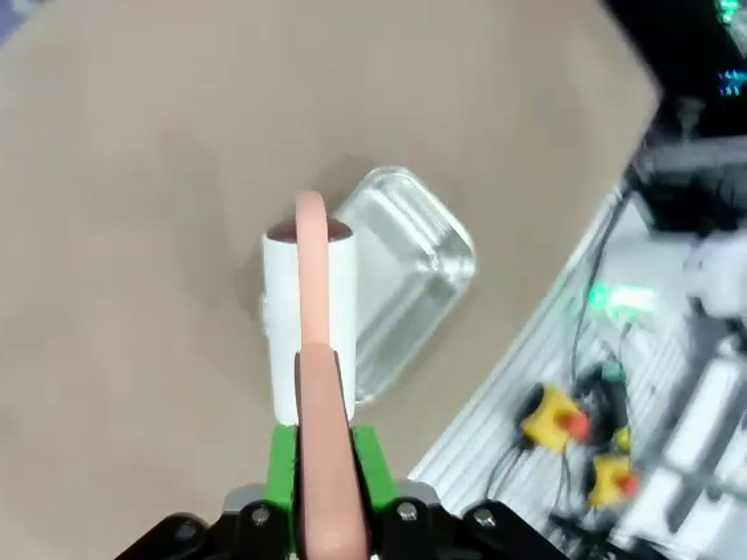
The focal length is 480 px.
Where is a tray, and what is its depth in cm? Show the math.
Pixel: (415, 248)
Edges: (397, 167), (418, 351)
Size in the image = √((418 - 397)² + (351 - 167)²) = 185 px
True size ≈ 15.9 cm
Distance = focal length · true size / size in the image = 480 · 15.9 / 185 = 41.3 cm
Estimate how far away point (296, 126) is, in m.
0.415
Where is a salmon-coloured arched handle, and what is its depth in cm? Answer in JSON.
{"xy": [332, 524], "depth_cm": 11.2}
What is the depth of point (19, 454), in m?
0.368
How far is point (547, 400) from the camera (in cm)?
65.8
